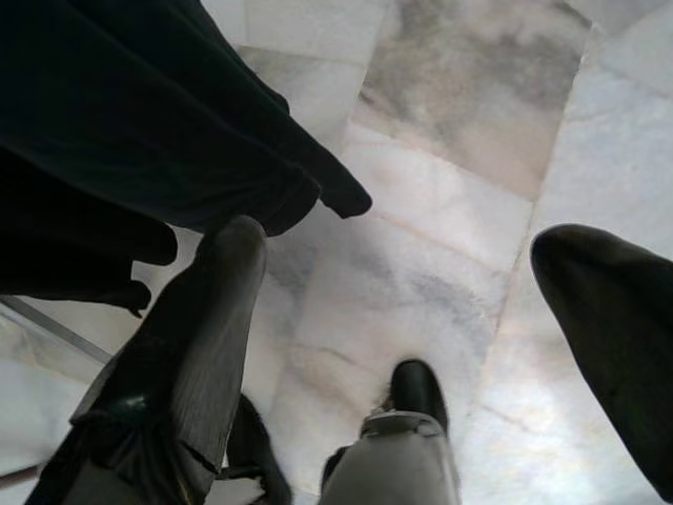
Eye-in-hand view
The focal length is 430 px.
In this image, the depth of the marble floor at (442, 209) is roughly 610 mm.
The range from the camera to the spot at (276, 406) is 624 mm.
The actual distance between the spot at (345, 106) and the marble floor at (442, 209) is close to 220 mm.
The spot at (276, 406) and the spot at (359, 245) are 267 mm apart.
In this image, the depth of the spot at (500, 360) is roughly 574 mm.
